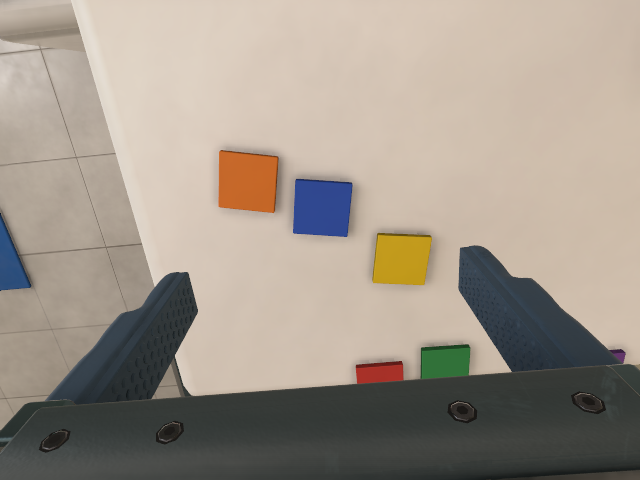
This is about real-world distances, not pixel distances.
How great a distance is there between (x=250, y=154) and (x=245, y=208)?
4.2 cm

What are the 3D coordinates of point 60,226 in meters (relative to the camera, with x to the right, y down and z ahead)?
(-0.851, -0.044, 1.278)

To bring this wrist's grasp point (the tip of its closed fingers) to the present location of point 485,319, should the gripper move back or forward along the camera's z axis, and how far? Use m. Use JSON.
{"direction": "back", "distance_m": 0.028}

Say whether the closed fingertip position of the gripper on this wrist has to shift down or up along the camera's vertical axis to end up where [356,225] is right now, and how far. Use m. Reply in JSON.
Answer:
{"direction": "up", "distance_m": 0.029}

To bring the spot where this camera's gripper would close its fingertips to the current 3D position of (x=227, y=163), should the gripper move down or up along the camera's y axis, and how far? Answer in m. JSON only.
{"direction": "up", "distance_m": 0.074}

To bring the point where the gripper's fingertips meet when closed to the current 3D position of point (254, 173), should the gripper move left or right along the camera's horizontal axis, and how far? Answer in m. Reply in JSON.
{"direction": "left", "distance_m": 0.051}

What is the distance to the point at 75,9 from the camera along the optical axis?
0.873ft

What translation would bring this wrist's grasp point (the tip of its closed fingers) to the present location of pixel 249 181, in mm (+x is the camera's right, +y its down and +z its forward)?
(-55, -61, 134)

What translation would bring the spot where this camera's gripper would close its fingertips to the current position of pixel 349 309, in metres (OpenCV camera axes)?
(0.024, 0.045, 0.183)

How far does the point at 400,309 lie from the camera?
1.133 ft

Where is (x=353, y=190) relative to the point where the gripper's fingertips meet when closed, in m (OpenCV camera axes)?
(0.024, -0.056, 0.142)

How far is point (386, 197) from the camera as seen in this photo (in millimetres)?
307

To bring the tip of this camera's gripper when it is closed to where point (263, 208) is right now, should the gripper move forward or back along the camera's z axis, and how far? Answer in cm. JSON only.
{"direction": "forward", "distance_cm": 14.2}

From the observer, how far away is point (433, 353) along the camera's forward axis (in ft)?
1.167

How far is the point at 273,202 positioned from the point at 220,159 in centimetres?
5.1

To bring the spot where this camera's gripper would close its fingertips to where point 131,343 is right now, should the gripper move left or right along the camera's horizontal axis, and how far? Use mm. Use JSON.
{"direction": "left", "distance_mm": 58}

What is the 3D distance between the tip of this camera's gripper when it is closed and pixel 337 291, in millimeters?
179

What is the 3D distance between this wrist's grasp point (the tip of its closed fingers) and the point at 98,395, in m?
0.090

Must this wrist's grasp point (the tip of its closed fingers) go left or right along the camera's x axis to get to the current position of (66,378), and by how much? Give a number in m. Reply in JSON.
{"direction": "left", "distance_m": 0.070}

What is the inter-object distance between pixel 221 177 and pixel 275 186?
0.041m
